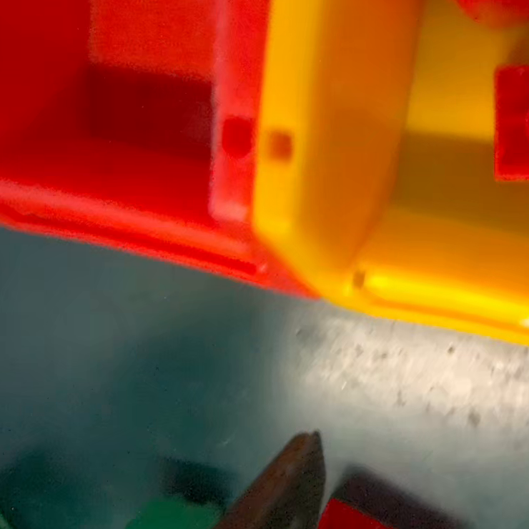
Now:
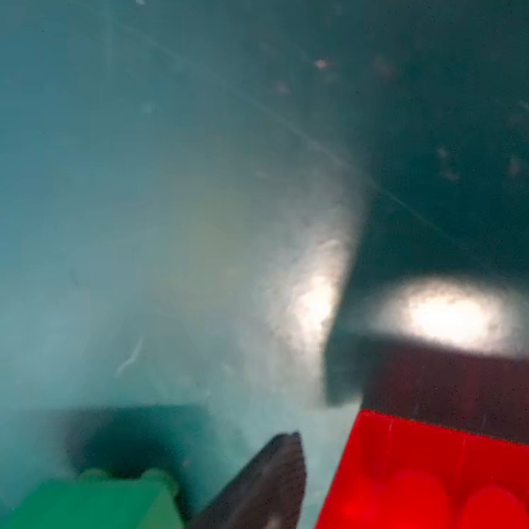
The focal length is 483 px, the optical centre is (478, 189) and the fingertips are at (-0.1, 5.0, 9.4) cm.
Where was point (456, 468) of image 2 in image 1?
out of view
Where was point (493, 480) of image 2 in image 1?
out of view
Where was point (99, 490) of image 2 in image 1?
[185, 507]
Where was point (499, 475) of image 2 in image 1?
out of view
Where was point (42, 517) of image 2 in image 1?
[158, 516]
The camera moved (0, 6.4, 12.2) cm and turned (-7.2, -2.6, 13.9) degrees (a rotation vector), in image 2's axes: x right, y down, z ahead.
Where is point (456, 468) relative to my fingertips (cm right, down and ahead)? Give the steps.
In image 1: out of view, so can't triangulate
Depth by eye ≈ 9.7 cm
Right of the camera ≈ -0.5 cm
Down from the camera ≈ 5.3 cm
Offset = (right, down, depth) - fingertips = (-0.5, 5.3, 9.7) - (-0.1, 5.0, 9.4) = (-0.4, 0.3, 0.3) cm
If I closed now, would that point be between the fingertips? yes
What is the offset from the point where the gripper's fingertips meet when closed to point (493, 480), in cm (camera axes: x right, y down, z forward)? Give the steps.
In image 1: out of view, so can't triangulate
Depth by eye ≈ 9.7 cm
Right of the camera ≈ 0.3 cm
Down from the camera ≈ 5.5 cm
Offset = (right, down, depth) - fingertips = (0.3, 5.5, 9.7) - (-0.1, 5.0, 9.4) = (0.4, 0.5, 0.3) cm
If I closed now, would that point be between the fingertips? yes
